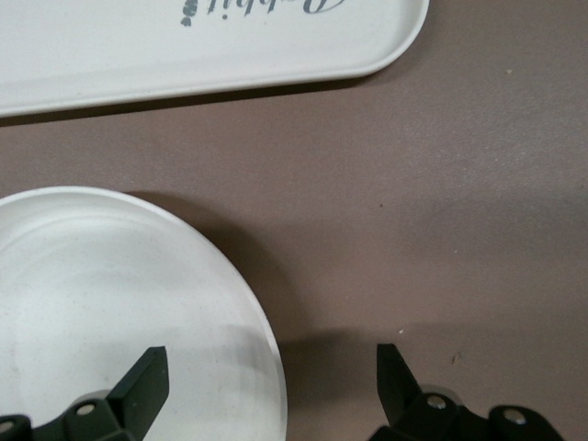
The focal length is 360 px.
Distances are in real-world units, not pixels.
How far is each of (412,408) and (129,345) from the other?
0.15 metres

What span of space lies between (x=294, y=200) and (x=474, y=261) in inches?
3.65

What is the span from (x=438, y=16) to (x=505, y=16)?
0.101ft

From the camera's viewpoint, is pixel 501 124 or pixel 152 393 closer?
pixel 152 393

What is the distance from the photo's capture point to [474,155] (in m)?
0.17

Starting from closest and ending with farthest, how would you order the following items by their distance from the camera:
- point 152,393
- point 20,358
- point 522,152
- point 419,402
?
point 419,402, point 152,393, point 522,152, point 20,358

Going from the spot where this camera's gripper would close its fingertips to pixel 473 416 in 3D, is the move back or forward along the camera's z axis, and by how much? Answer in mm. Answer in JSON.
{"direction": "back", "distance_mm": 60}

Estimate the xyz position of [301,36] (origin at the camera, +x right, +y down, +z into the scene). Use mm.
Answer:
(3, -89, 170)

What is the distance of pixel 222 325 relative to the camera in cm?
17.6

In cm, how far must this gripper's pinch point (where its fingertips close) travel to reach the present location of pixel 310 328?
2.5

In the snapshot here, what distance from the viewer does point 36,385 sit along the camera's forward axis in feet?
0.62

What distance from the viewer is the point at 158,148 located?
18.3 cm

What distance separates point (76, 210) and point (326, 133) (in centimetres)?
12.9

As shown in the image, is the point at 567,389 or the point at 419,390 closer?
the point at 419,390

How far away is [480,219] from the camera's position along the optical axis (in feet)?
0.56

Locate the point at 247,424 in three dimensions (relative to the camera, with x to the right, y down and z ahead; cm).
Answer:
(-2.4, 10.0, 17.4)

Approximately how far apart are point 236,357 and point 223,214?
0.07 metres

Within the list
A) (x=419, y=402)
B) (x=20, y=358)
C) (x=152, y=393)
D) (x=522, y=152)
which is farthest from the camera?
(x=20, y=358)

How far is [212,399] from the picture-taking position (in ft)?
0.59

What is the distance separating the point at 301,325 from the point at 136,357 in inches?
3.47

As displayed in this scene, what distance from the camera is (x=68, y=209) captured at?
0.571 ft

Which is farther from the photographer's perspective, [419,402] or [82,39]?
[82,39]

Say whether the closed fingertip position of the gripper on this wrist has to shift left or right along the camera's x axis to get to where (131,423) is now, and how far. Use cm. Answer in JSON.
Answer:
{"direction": "left", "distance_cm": 4.3}

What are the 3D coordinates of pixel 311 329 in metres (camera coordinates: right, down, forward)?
(0.008, 0.055, 0.180)

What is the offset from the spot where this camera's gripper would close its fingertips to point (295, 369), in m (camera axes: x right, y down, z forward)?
(0.010, 0.016, 0.018)

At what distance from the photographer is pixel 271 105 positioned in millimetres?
177

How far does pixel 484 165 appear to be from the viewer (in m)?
0.17
